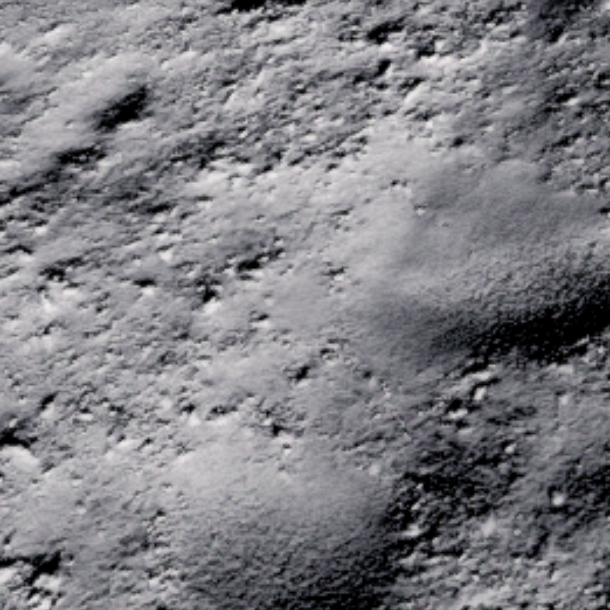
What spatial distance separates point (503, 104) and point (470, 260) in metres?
1.13

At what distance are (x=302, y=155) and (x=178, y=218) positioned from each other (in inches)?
30.8

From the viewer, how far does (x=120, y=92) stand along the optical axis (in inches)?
180

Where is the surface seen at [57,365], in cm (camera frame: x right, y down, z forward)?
(-116, 26, 353)

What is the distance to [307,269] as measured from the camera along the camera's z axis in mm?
3764

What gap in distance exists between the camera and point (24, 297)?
3763mm

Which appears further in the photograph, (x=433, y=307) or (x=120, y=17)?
(x=120, y=17)

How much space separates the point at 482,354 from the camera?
3383 millimetres

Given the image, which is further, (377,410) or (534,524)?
(377,410)

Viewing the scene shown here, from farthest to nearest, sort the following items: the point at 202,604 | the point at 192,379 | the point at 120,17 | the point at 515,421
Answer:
1. the point at 120,17
2. the point at 192,379
3. the point at 515,421
4. the point at 202,604

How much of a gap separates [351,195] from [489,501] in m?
1.71

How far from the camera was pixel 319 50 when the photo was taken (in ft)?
15.1

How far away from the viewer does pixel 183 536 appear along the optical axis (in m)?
3.06

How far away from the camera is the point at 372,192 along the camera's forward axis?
3.97 metres

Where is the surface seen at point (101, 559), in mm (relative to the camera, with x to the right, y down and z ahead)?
(-790, 957, 3027)

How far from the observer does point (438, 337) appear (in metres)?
3.47

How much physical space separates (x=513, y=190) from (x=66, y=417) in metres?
2.41

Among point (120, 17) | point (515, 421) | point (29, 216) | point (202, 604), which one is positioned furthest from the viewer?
point (120, 17)

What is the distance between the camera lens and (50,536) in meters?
3.09

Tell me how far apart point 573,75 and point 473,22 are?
2.63 feet

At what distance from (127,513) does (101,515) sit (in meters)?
0.10

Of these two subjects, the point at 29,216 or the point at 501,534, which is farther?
the point at 29,216

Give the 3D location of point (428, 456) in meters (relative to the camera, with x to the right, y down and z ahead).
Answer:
(0.50, 0.59, 3.14)
